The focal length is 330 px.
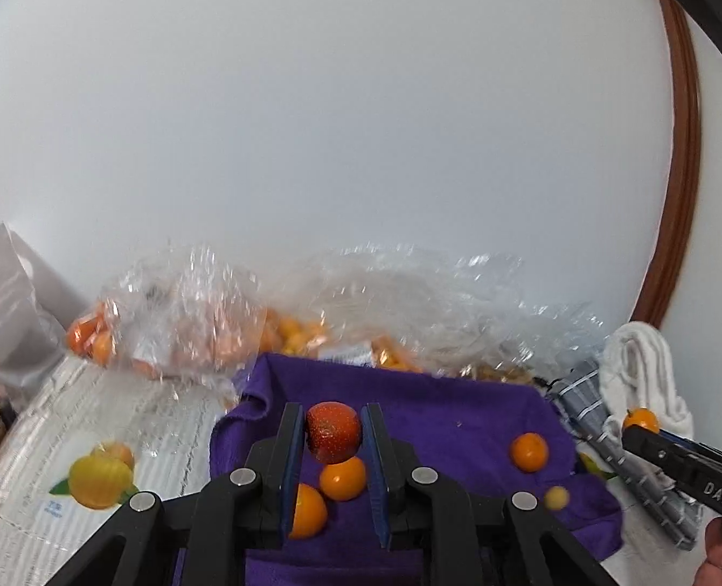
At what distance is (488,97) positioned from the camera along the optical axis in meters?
0.36

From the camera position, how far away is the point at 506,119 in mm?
372

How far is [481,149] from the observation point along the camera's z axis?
0.38 m

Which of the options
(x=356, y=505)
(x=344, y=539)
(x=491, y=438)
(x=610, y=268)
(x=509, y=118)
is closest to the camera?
(x=344, y=539)

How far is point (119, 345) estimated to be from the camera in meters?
0.25

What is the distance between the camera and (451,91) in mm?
351

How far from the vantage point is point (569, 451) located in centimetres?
26.7

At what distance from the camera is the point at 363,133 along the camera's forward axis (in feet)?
1.18

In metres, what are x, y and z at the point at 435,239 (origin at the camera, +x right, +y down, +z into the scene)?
(0.096, -0.069, 0.419)

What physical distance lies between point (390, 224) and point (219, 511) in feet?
1.23

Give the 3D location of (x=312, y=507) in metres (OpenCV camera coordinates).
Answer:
(-0.028, 0.131, 0.171)

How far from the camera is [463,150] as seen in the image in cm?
38.1

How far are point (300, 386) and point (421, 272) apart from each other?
0.19 meters

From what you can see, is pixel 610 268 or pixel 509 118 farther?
pixel 610 268

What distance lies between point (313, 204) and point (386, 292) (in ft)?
0.44

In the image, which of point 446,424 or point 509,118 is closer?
point 446,424

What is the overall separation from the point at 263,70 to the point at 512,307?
41.3cm

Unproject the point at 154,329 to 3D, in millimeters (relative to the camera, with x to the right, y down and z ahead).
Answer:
(-191, 30, 263)

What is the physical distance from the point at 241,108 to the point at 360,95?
13.8 centimetres

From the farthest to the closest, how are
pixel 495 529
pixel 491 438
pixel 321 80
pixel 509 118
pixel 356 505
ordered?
pixel 509 118 > pixel 321 80 > pixel 491 438 > pixel 356 505 > pixel 495 529

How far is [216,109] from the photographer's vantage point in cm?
31.8

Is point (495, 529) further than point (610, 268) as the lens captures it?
No

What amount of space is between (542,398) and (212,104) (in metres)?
0.52
